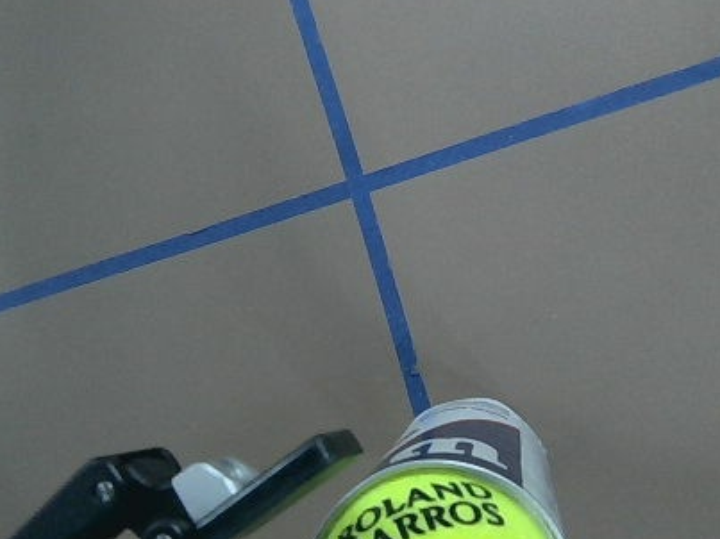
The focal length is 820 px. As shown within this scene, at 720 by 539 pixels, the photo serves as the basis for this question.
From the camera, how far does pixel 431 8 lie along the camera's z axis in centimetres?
44.5

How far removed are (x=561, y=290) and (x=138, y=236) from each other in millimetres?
237

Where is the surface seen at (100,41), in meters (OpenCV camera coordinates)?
(-0.150, -0.132, 0.481)

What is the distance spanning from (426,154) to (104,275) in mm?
197

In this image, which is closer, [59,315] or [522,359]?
[522,359]

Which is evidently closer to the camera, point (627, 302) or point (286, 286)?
point (627, 302)

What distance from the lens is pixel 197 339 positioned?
1.520 ft

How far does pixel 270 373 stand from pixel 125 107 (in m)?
0.175

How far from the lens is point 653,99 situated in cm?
42.3

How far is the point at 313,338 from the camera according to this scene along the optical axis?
1.479 feet

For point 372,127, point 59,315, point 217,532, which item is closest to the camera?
point 217,532

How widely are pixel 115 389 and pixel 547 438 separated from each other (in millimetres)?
243

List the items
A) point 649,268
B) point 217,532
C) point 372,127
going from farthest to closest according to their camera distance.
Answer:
point 372,127, point 649,268, point 217,532

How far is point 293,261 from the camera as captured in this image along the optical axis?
455mm

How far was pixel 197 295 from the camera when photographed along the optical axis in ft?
1.523

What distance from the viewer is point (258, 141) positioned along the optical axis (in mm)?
461

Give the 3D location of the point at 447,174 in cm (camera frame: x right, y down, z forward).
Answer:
(4.7, -5.1, 44.1)

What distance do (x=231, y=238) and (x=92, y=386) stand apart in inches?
4.70

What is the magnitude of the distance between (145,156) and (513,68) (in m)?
0.211

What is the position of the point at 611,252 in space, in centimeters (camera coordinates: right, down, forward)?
(12.9, -0.9, 42.3)

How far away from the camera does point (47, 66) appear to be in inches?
19.15

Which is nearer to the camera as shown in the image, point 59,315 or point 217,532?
point 217,532

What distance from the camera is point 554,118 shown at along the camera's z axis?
43.1 cm
